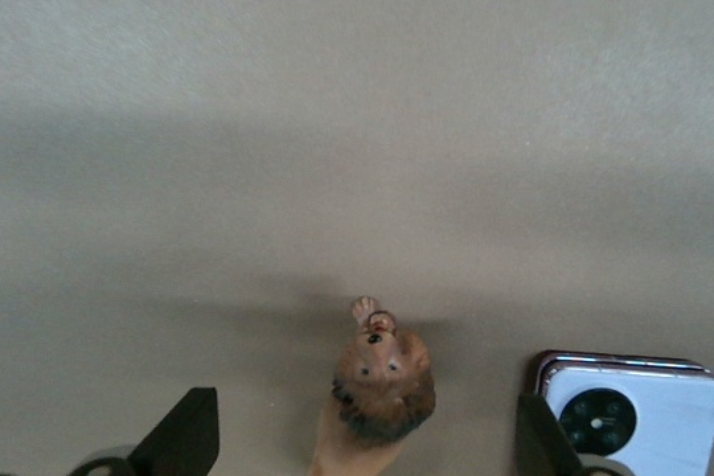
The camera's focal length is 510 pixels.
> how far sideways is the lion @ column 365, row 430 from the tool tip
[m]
With respect to the gripper tips, the lateral displacement of the lion @ column 365, row 430 is 0.001 meters to the left.
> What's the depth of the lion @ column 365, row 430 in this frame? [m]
The camera depth at the lion @ column 365, row 430 is 0.163 meters.
